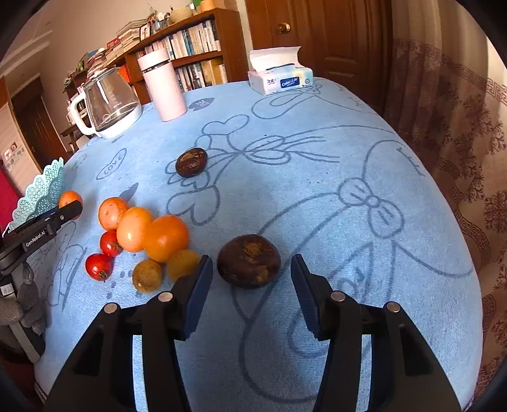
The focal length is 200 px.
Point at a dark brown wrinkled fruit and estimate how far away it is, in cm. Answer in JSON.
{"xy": [249, 260], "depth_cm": 11.1}
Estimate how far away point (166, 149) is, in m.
0.273
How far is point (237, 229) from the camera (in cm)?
16.2
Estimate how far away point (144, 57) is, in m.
0.245
